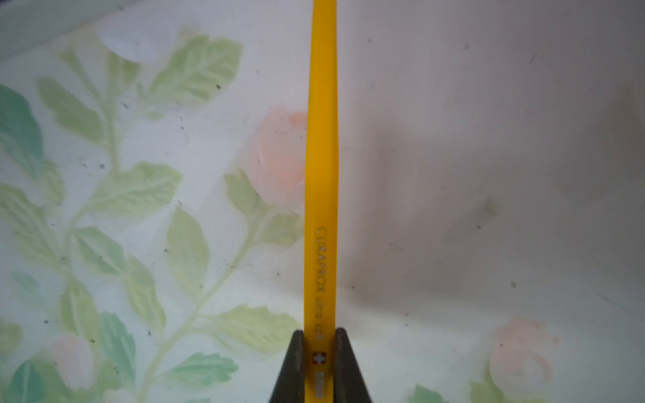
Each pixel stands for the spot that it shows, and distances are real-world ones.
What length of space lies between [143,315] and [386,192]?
16.1 cm

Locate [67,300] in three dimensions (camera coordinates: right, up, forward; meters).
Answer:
(-0.159, -0.054, 0.144)

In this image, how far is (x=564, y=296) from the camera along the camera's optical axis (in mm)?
115

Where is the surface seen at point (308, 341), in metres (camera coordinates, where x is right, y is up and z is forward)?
(-0.003, -0.042, 0.078)

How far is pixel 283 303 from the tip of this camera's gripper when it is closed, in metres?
0.04

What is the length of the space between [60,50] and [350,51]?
0.16 metres

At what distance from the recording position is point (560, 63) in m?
0.10

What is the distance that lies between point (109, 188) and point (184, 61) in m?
0.08

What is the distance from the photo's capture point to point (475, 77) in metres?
0.11

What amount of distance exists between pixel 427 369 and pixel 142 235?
17.9 cm

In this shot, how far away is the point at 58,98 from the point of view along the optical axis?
0.13 metres

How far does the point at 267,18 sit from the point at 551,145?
0.485ft

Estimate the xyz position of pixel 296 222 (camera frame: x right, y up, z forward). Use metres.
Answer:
(-0.011, -0.006, 0.123)

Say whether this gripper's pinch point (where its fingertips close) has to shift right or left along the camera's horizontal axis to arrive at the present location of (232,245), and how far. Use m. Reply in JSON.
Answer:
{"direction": "left", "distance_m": 0.049}

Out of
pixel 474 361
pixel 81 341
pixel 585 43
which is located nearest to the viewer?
pixel 585 43

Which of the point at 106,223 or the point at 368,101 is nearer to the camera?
the point at 368,101

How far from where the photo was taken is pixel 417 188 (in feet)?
0.38

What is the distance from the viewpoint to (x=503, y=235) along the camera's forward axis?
114 mm

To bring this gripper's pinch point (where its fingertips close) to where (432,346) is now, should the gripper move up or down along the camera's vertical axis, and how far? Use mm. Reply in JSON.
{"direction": "down", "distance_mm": 20}

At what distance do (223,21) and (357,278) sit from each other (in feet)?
0.46

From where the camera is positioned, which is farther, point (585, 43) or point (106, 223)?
point (106, 223)

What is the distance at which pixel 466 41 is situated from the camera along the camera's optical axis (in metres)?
0.10

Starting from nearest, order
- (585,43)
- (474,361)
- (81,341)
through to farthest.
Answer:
(585,43) → (474,361) → (81,341)

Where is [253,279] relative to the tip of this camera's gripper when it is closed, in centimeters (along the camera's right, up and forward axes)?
(-3.7, 1.4, 3.5)

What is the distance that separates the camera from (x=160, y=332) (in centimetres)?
14.0

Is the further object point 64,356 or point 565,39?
point 64,356

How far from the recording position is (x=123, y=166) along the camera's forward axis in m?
0.13
